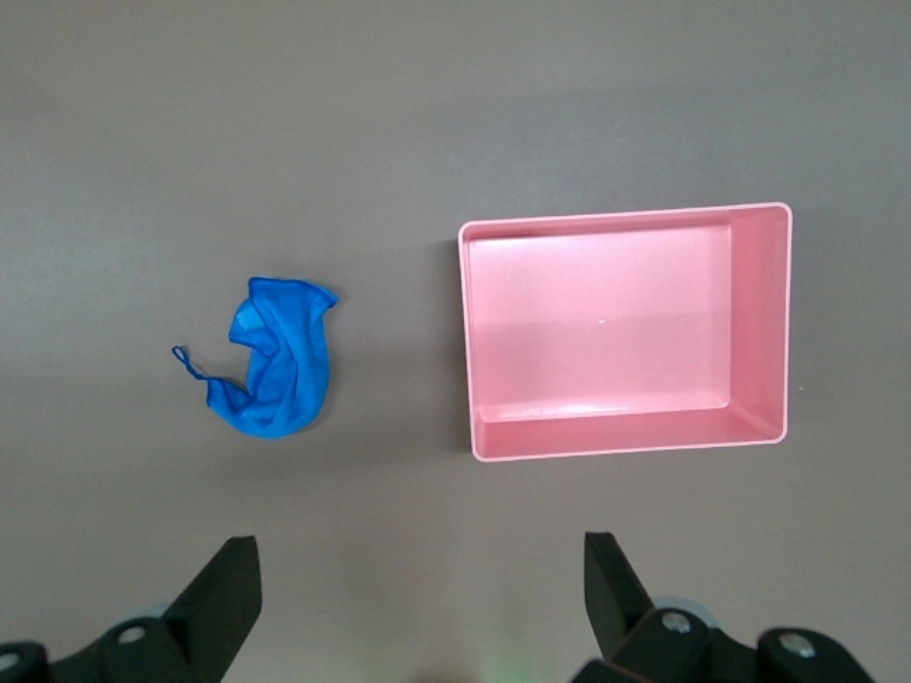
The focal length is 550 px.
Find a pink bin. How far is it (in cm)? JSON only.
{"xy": [624, 330], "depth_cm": 63.4}
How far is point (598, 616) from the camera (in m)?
0.135
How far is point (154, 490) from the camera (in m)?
0.676
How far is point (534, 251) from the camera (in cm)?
62.2
